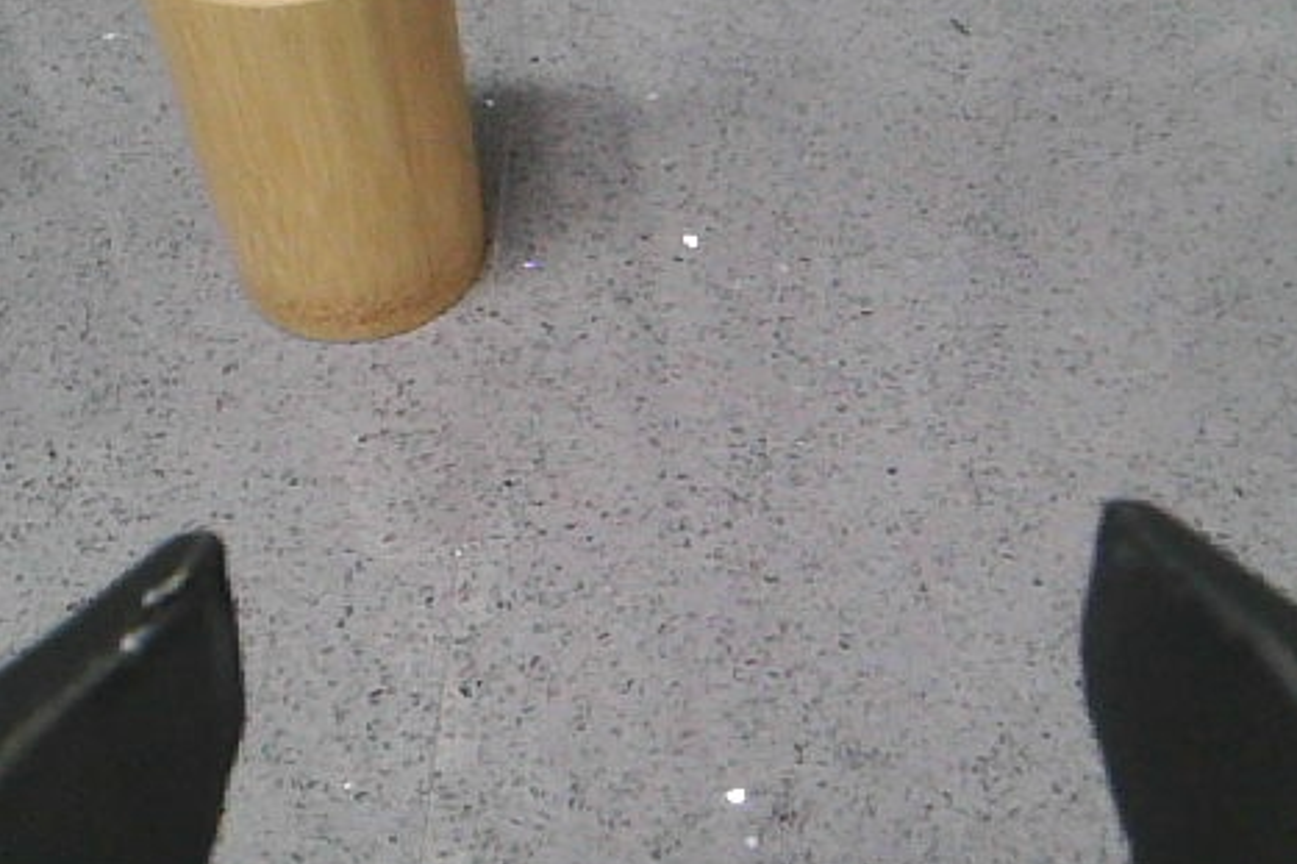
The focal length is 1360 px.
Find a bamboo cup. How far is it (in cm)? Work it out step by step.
Location: (318, 81)
Opposite edges: (186, 124), (455, 34)
Size in pixels = √((455 - 186)² + (124 - 34)²) = 284 px
Physical size ≈ 7.3 cm
Distance = focal length × physical size / size in pixels = 1360 × 7.3 / 284 = 35.0 cm
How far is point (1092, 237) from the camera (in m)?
0.444
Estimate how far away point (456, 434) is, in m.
0.388
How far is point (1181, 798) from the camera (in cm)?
9.7
